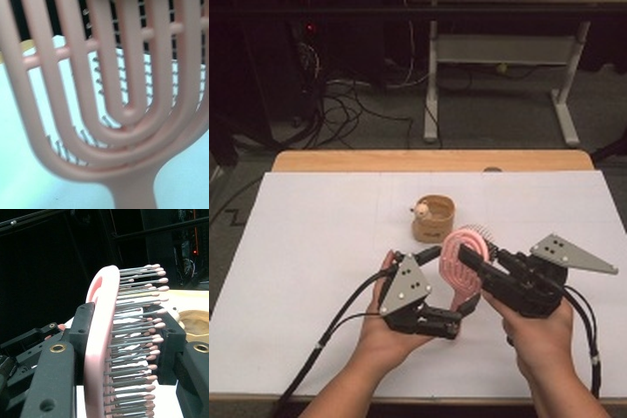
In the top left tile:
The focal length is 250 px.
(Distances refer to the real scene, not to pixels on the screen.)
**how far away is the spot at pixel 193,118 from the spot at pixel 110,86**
3 centimeters.

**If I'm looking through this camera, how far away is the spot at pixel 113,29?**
7 centimeters.

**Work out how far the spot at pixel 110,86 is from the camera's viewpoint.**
7 centimeters.

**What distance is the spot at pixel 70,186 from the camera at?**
25 centimeters.

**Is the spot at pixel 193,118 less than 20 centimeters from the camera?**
Yep.

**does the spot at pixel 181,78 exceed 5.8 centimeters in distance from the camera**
Yep.

